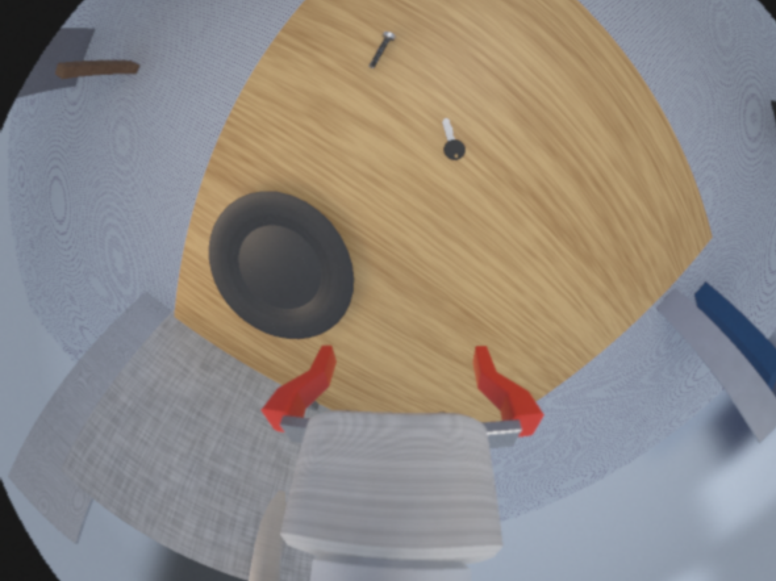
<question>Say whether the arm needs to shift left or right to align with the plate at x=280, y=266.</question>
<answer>Left</answer>
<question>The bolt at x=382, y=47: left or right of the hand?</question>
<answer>Left</answer>
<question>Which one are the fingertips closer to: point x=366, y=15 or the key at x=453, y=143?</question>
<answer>The key at x=453, y=143</answer>
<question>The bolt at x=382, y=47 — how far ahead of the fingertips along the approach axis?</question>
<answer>8.3 inches</answer>
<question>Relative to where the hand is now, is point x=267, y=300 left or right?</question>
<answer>Left</answer>
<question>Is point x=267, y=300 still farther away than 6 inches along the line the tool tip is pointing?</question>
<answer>Yes</answer>
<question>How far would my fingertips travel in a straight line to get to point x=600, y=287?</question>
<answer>14.8 inches</answer>
